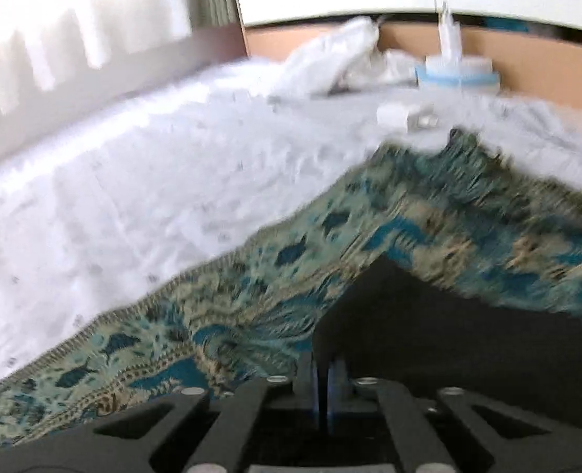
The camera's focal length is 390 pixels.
1. How far is the small white box from me, looking through this camera (centimetres)? If it isn't there, say can't see it.
approximately 45.9 centimetres
2. Looking at this photo, what's the depth of the spot at pixel (132, 88) (centimetres)?
approximately 127.4 centimetres
